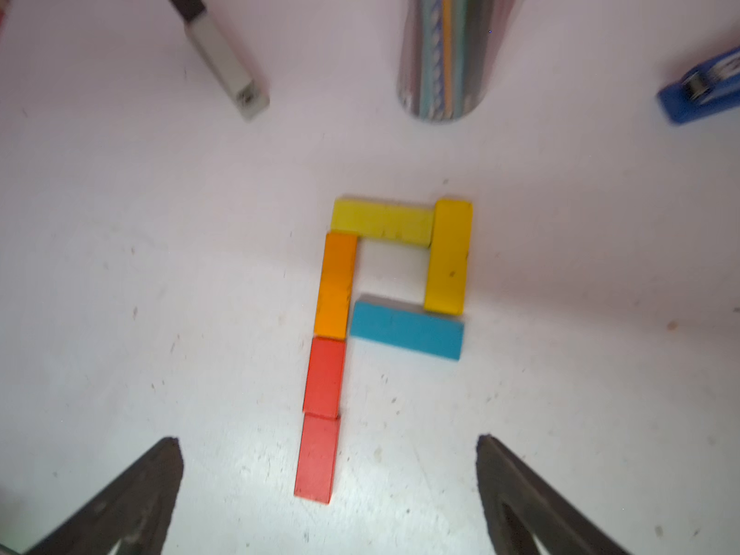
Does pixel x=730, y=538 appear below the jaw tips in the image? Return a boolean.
true
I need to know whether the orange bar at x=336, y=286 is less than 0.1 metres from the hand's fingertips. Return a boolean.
false
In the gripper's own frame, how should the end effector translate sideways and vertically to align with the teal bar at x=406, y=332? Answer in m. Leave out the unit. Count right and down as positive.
(0.057, 0.067)
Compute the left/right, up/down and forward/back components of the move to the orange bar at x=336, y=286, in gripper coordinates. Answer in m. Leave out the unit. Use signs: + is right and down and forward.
(-0.001, 0.043, 0.182)
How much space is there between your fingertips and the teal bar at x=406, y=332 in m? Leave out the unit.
0.176
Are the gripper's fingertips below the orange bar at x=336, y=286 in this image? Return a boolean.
true
